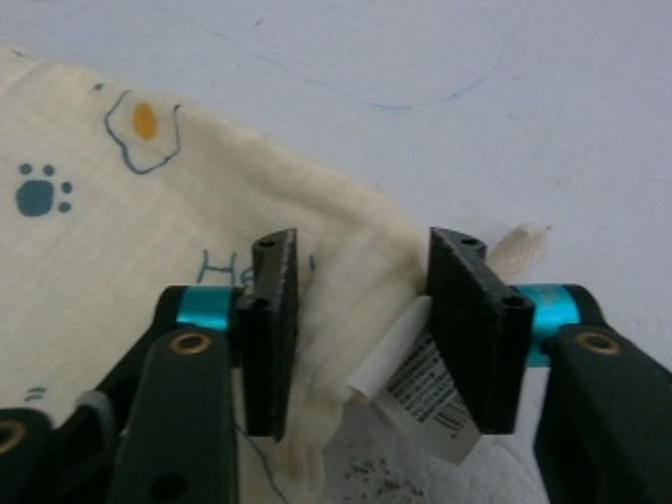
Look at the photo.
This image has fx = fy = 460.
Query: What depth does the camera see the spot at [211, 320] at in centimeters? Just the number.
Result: 7.5
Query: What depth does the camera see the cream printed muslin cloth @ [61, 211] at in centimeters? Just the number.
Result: 10.8
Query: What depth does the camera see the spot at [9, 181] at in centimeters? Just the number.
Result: 11.0
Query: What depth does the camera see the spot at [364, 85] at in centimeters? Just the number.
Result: 14.2
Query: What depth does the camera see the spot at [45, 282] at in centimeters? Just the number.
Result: 9.6
